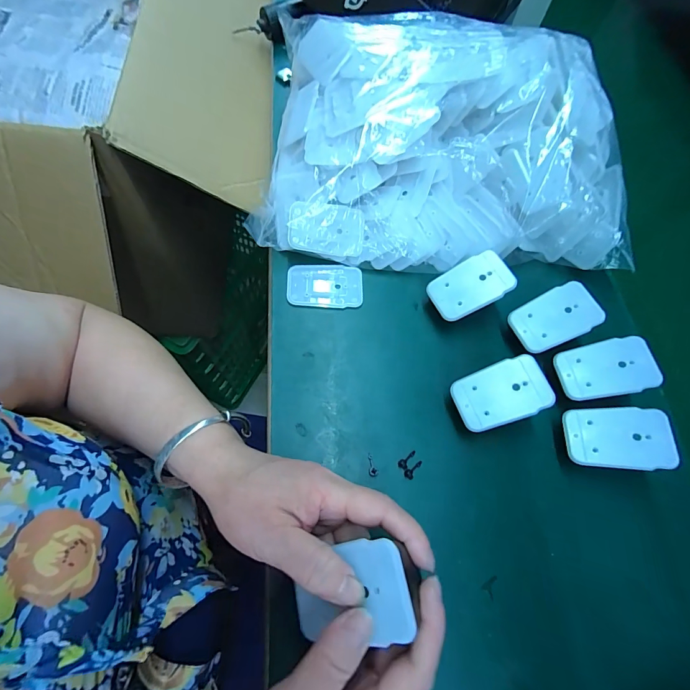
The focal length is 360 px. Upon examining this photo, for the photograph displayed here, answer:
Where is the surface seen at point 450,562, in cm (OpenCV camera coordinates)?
(7.6, 15.7, 26.1)

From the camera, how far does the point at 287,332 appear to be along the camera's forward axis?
1.066 ft

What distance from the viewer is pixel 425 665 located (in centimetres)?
17.2

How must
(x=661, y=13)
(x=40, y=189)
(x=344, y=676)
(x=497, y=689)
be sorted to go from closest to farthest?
1. (x=344, y=676)
2. (x=497, y=689)
3. (x=40, y=189)
4. (x=661, y=13)

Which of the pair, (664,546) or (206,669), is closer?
(206,669)

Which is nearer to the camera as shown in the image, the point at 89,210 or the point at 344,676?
the point at 344,676

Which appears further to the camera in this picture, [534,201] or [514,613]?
[534,201]

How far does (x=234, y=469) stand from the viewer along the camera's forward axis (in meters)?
0.212

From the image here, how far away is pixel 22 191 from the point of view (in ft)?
1.041

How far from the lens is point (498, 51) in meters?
0.328

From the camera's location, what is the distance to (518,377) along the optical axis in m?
0.283

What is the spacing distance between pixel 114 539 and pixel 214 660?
0.129m

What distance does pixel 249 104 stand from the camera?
459 mm

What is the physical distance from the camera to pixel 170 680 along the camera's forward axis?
23.0 cm

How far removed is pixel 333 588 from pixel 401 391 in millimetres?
165

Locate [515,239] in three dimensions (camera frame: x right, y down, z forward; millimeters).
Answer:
(162, -101, 346)

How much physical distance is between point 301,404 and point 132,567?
0.150m

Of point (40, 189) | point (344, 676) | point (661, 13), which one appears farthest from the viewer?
point (661, 13)

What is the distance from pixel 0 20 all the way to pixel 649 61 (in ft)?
3.994

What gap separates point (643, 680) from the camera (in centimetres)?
23.9

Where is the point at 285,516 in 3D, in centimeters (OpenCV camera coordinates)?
(-3.2, 9.1, 19.3)

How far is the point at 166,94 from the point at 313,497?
0.424 metres

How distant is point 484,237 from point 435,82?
0.468 ft
